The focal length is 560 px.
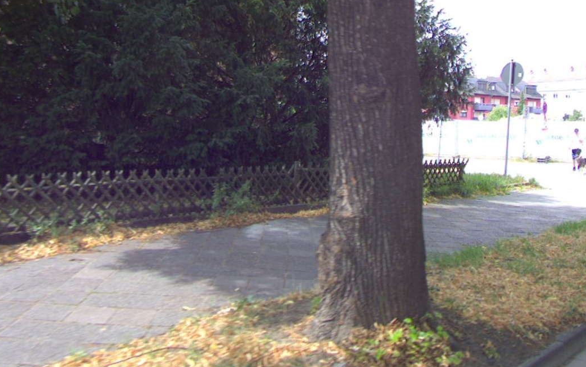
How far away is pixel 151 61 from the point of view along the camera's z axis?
8281mm

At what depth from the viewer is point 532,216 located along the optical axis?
367 inches

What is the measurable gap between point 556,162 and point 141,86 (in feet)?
75.4

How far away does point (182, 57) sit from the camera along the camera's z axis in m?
8.31

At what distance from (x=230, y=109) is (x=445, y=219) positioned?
12.5 feet

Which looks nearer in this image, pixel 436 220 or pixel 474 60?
pixel 436 220

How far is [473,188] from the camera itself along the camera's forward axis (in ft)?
39.9

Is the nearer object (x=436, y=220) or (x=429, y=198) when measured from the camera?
(x=436, y=220)

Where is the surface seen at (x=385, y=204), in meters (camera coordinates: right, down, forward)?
(1.53, 0.32, 9.56)

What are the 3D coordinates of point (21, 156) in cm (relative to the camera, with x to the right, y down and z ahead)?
(-412, -38, 819)

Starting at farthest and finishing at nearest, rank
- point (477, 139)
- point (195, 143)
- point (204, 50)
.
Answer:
point (477, 139) → point (204, 50) → point (195, 143)

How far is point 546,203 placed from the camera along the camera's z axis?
10.9m

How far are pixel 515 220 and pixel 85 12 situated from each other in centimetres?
733

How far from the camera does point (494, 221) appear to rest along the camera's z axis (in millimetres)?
8576

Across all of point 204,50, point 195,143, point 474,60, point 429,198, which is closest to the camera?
point 195,143

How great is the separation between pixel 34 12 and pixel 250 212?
462 centimetres

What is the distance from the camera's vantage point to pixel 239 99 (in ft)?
28.5

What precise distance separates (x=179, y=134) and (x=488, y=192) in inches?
260

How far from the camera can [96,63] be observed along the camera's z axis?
8420 mm

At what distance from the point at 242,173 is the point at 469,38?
6.34 metres

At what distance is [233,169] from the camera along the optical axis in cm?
951

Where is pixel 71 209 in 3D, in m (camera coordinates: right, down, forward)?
(-2.84, 0.32, 7.03)

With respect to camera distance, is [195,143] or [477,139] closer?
[195,143]
